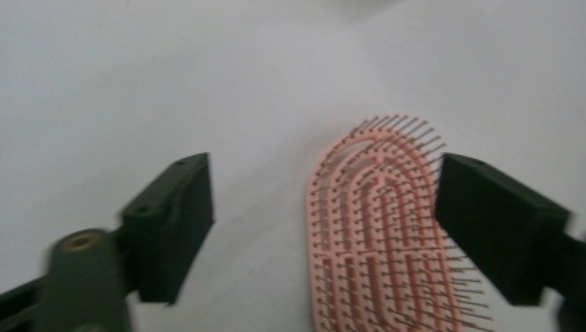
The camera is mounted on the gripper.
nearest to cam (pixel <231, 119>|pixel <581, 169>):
pixel <231, 119>
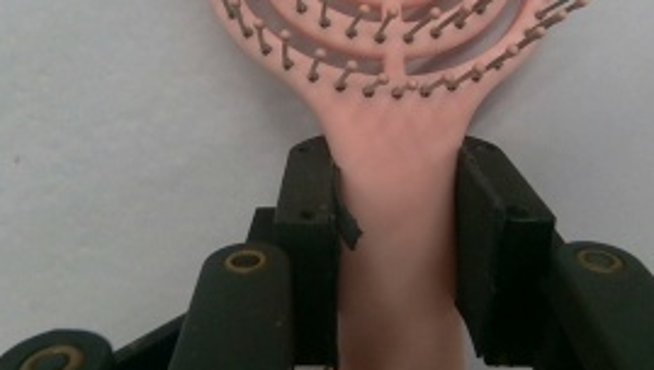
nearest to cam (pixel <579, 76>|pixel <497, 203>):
pixel <497, 203>
